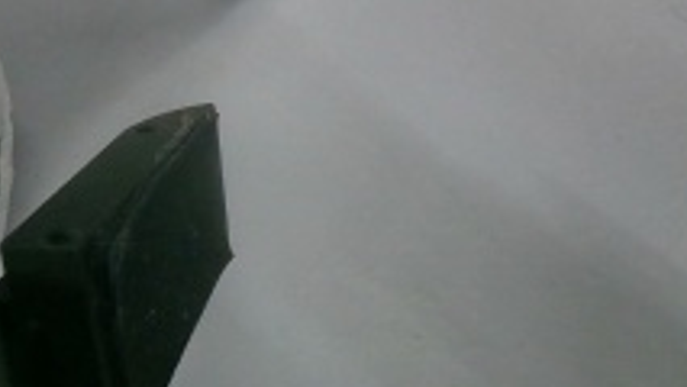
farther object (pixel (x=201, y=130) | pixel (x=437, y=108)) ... pixel (x=437, y=108)
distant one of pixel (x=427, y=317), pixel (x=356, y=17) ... pixel (x=356, y=17)
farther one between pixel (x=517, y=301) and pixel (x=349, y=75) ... pixel (x=349, y=75)
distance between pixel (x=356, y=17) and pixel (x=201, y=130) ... 0.071 m
